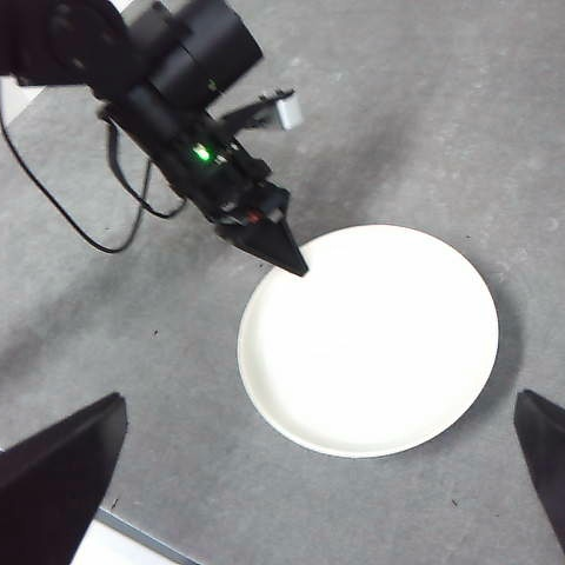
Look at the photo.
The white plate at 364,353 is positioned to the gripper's right.
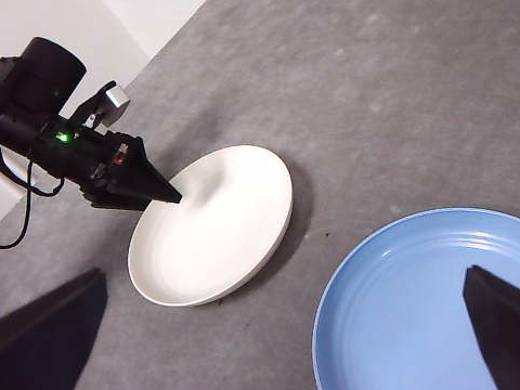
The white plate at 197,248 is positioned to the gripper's left.
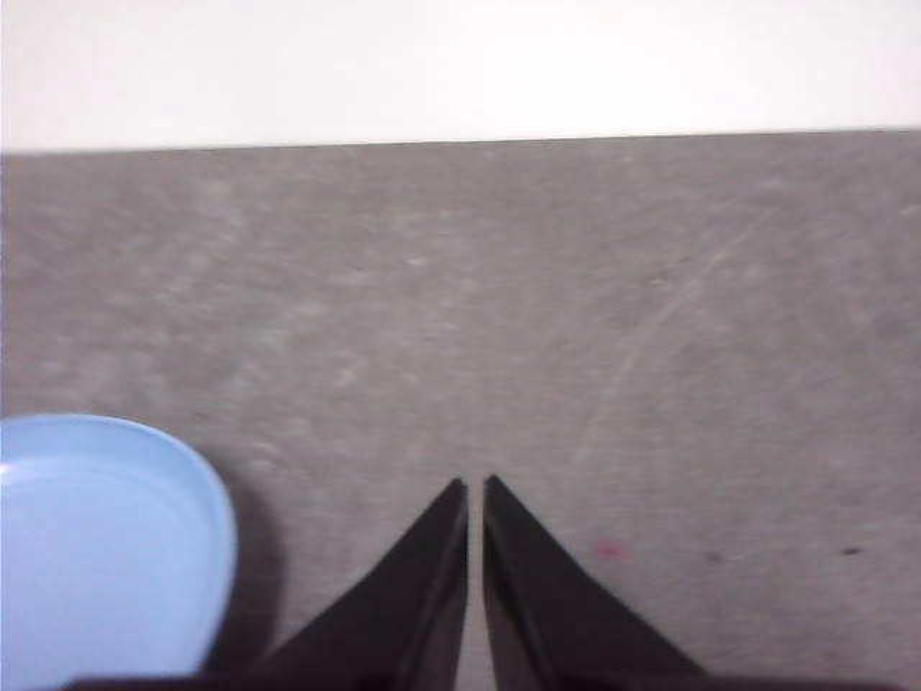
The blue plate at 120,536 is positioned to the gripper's left.
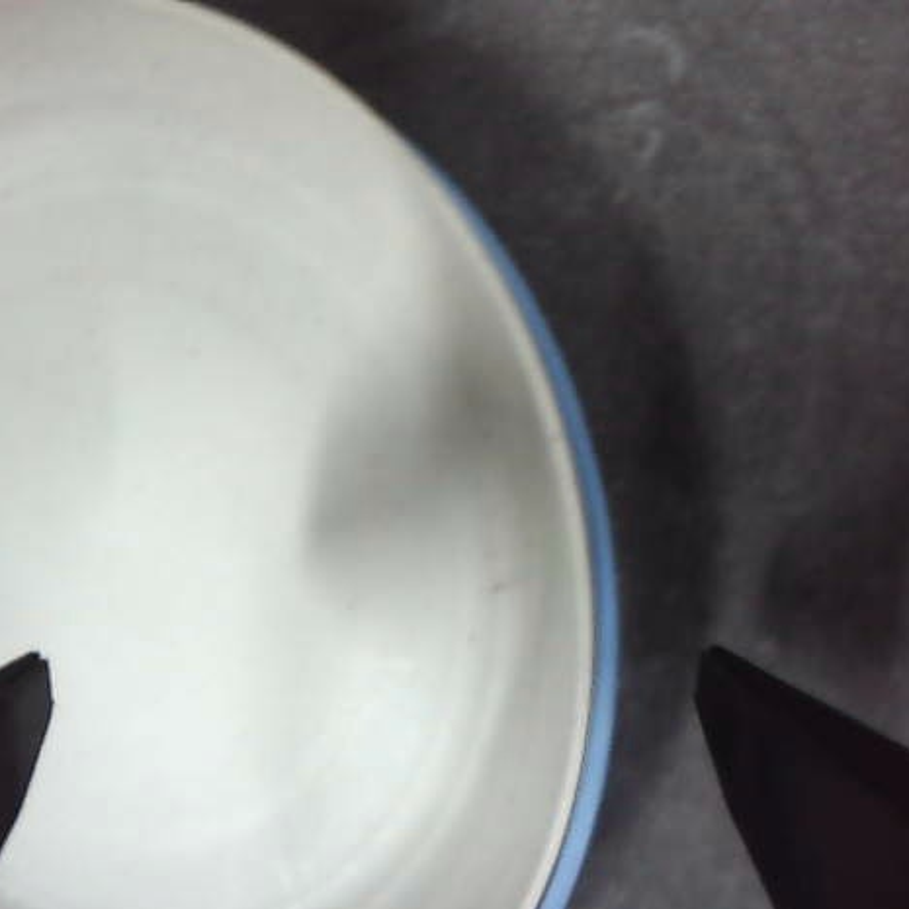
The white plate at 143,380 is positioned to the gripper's left.
